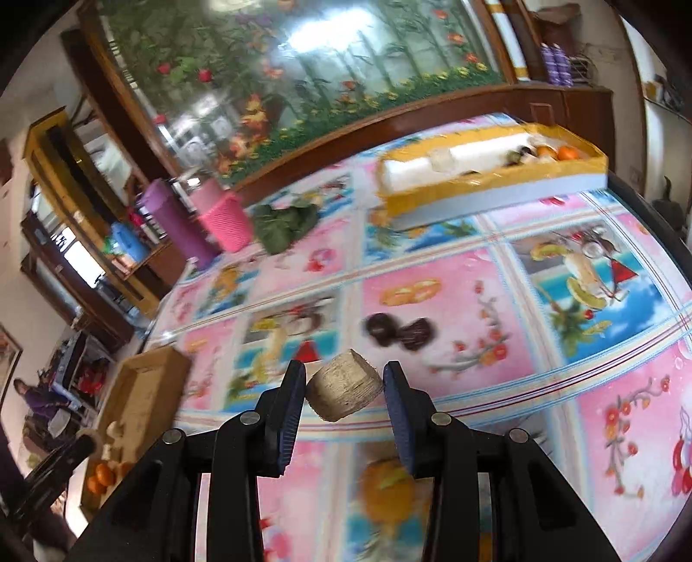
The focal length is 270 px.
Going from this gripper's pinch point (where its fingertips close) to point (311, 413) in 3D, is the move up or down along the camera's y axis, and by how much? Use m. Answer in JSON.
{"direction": "down", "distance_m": 0.051}

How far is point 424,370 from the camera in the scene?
17.2cm

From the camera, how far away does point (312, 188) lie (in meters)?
0.497

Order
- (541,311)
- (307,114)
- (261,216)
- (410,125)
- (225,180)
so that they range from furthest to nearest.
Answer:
(225,180)
(307,114)
(410,125)
(261,216)
(541,311)

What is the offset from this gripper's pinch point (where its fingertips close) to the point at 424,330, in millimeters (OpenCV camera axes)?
(61, -12, 63)

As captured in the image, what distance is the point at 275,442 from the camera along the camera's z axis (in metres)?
0.071

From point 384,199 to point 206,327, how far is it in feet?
0.964

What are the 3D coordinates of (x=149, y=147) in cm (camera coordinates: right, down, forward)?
(-125.9, -98.7, 117.8)

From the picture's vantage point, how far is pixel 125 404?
0.322 meters

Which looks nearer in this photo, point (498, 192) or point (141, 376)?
point (498, 192)

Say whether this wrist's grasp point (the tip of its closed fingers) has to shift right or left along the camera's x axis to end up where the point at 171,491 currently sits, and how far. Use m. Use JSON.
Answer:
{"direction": "left", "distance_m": 0.044}

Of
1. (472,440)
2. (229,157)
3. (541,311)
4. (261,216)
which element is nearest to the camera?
(472,440)

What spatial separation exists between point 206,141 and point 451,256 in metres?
1.482

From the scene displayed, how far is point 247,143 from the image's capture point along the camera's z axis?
3.715 ft

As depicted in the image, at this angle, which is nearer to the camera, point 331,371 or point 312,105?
point 331,371

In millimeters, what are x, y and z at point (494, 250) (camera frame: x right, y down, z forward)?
(137, -43, 209)

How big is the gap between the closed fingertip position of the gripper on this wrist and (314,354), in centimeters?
10.2

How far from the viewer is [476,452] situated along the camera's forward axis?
2.58 inches

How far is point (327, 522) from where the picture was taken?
12.4cm

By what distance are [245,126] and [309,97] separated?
345 mm

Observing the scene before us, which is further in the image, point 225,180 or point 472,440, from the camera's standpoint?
point 225,180

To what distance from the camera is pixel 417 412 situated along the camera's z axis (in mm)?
83

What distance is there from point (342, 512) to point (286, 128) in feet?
4.743

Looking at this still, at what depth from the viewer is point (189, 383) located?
0.282 meters

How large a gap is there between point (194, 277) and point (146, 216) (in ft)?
5.056

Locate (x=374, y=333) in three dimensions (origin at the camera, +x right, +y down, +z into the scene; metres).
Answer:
(0.024, 0.026, 0.193)
